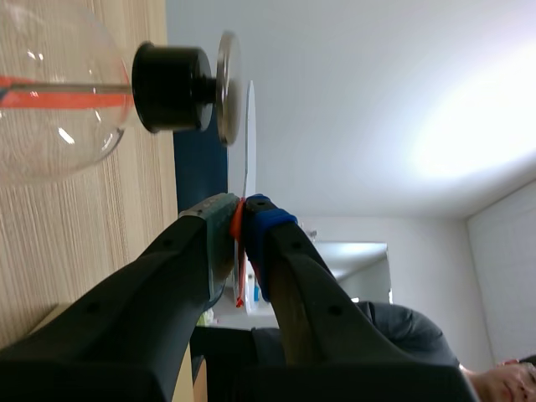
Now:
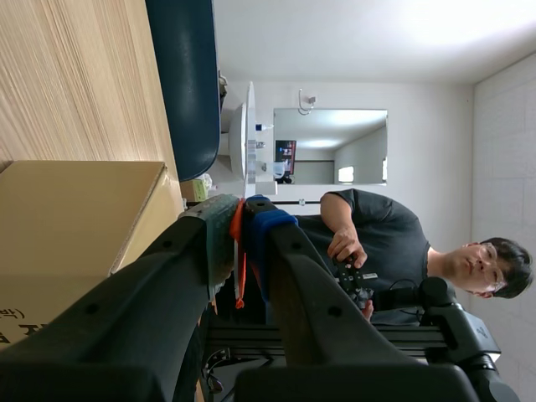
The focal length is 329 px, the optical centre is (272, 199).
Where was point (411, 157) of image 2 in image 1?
[416, 289]
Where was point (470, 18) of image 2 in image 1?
[448, 165]
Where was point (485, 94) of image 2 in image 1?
[478, 227]
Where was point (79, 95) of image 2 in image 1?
[116, 244]
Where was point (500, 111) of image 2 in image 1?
[495, 244]
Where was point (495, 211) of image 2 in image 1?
[516, 349]
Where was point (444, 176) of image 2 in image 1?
[453, 309]
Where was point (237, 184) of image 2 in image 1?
[240, 317]
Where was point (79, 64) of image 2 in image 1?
[121, 221]
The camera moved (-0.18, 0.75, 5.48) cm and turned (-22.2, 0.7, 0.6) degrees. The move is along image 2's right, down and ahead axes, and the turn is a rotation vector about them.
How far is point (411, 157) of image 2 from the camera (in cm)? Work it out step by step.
Match in image 1: (416, 289)
Lens distortion: small
With the camera's turn undone = (416, 289) rotated by (22.2, -0.7, -0.6) degrees = (408, 158)
Parallax in x = 408 - 411 = -3 px, too small to triangulate
Depth by eye ≈ 253.6 cm
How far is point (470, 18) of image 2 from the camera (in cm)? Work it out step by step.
Match in image 1: (448, 165)
Lens distortion: small
With the camera's turn undone = (448, 165) rotated by (22.2, -0.7, -0.6) degrees = (464, 22)
Parallax in x = 464 - 470 = -6 px, too small to triangulate
Depth by eye ≈ 164.9 cm
